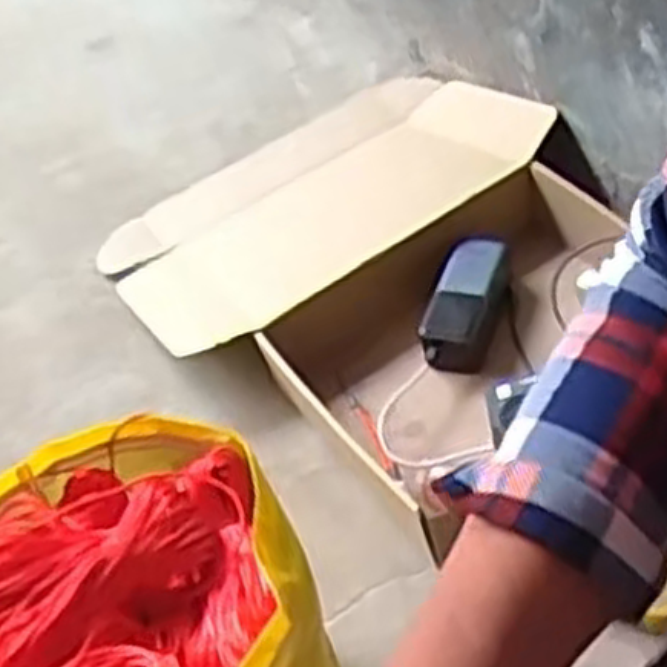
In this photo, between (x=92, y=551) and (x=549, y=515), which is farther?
(x=92, y=551)

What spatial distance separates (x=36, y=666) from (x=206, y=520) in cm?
12.1

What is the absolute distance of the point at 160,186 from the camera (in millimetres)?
1259

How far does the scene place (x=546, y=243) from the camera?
1.071 meters

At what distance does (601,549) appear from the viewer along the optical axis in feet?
1.225

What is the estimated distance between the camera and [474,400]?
1.007m

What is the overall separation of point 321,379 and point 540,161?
11.51 inches

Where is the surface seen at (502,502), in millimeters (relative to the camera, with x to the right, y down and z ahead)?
(57, 57, 379)

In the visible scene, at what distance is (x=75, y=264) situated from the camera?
1237mm

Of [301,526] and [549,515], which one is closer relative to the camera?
[549,515]

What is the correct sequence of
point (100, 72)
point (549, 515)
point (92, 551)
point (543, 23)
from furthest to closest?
point (100, 72), point (543, 23), point (92, 551), point (549, 515)

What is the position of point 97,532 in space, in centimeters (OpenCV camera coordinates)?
(-13.8, 11.8, 69.2)

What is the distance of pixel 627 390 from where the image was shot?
1.277 feet

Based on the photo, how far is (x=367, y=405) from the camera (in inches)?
40.64

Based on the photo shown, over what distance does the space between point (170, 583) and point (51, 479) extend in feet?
0.344

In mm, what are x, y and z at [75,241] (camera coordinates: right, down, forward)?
(-274, -99, 1253)

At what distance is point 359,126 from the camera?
49.93 inches

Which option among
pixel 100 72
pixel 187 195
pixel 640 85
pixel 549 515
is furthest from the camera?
pixel 100 72

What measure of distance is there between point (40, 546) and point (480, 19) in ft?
2.244

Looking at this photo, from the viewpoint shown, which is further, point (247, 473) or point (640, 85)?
point (640, 85)

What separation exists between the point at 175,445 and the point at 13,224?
1.998 feet

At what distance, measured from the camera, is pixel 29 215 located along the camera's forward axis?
128.6 cm

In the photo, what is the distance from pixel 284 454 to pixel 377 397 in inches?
3.87
